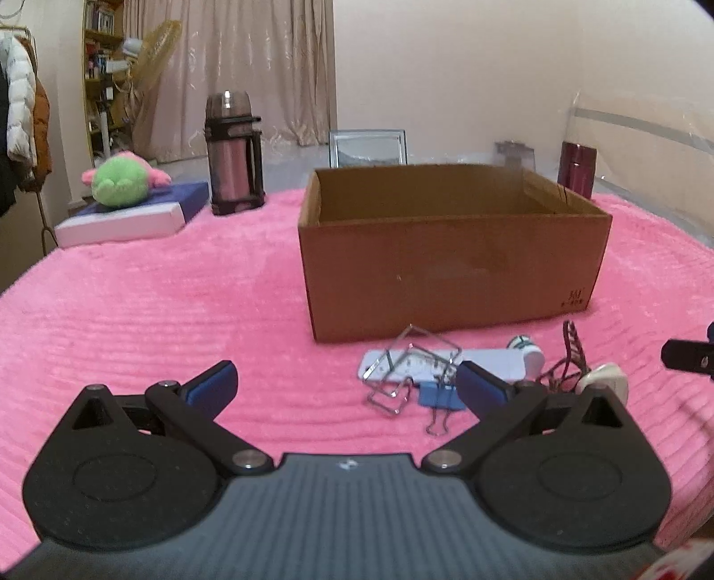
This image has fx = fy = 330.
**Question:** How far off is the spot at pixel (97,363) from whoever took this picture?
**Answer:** I'd estimate 28.2 cm.

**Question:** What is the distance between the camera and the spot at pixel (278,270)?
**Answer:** I'd estimate 46.4 cm.

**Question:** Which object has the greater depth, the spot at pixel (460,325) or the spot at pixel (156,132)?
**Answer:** Looks like the spot at pixel (156,132).

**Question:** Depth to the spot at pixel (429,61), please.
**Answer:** About 120.8 cm from the camera.

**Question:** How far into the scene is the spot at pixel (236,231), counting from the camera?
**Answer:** 60.9 cm, roughly.

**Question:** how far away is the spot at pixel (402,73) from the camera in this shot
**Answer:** 123.1 cm.

